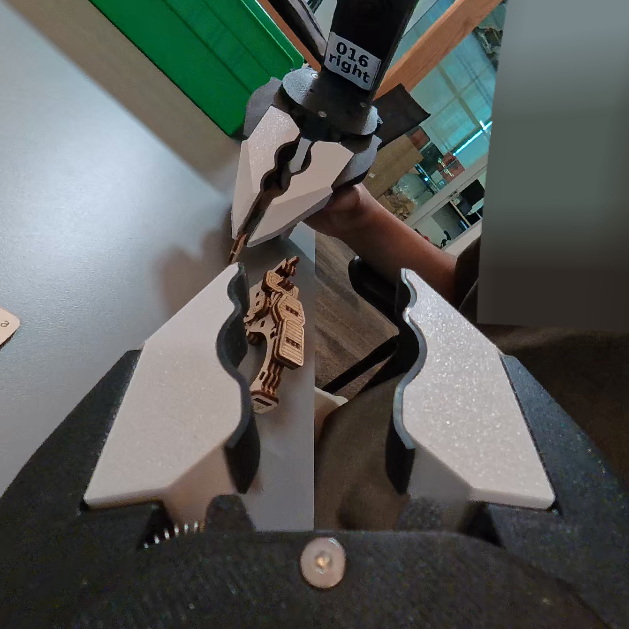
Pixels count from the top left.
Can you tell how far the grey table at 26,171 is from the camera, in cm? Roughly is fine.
18 cm
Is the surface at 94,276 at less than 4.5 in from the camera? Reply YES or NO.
NO
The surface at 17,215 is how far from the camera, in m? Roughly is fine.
0.16 m
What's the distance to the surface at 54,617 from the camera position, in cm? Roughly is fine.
5 cm
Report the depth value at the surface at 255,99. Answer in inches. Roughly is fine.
10 in
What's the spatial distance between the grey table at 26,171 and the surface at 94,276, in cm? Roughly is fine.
6 cm
